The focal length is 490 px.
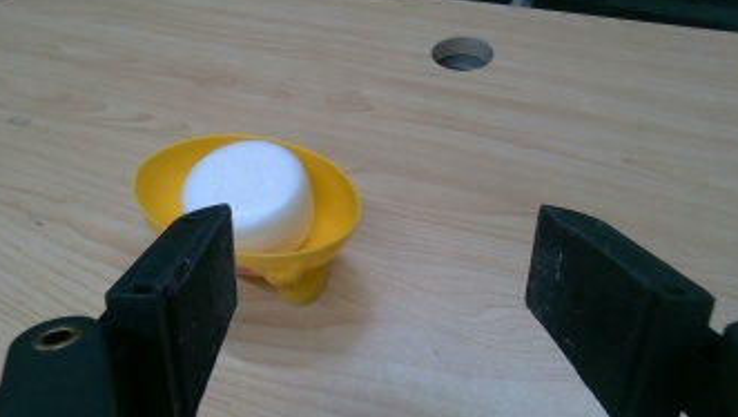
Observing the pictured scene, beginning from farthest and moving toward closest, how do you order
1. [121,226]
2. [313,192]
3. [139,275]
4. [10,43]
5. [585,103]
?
[10,43] → [585,103] → [121,226] → [313,192] → [139,275]

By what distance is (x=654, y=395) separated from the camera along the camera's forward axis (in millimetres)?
74

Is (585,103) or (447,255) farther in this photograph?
(585,103)

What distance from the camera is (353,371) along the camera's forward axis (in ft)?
0.772

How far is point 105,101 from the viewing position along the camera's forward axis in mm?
395

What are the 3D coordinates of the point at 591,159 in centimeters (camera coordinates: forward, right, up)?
(32.1, 14.3, 3.1)

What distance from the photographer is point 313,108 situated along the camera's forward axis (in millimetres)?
372

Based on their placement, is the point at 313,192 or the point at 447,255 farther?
the point at 447,255

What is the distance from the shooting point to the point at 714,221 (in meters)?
0.284

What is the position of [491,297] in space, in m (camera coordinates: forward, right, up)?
(0.258, 0.064, -0.047)

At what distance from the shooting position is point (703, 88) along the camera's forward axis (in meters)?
0.360

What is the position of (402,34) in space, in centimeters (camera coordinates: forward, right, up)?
(43.0, 2.9, 15.2)

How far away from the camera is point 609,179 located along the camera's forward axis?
1.013ft

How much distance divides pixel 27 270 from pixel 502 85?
0.350m

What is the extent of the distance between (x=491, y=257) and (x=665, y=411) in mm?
203

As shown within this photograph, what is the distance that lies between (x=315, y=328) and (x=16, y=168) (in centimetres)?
27.1

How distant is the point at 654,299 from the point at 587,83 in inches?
13.43

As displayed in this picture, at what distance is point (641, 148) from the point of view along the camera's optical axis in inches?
12.76

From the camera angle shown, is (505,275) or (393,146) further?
(393,146)

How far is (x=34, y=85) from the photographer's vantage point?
0.416 metres

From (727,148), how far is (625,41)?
0.129 m

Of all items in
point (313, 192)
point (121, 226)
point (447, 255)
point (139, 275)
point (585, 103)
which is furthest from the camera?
point (585, 103)

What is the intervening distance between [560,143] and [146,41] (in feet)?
1.245
